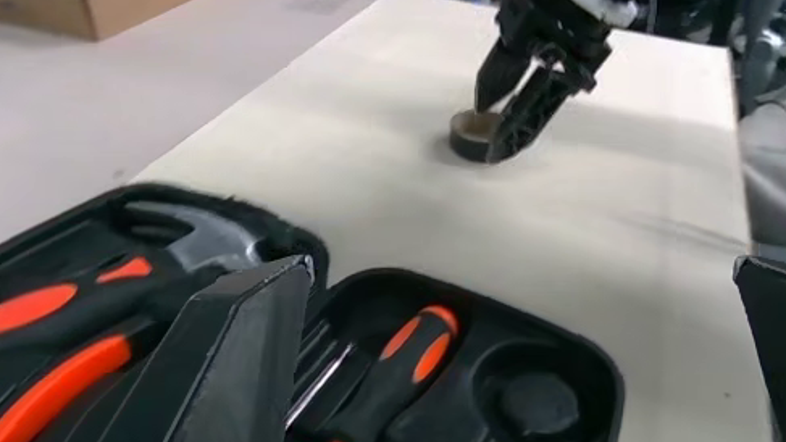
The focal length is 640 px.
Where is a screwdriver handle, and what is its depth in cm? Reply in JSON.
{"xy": [412, 357], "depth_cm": 26.9}
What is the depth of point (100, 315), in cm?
25.8
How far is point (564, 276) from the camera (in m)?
0.354
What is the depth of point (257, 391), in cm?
7.9
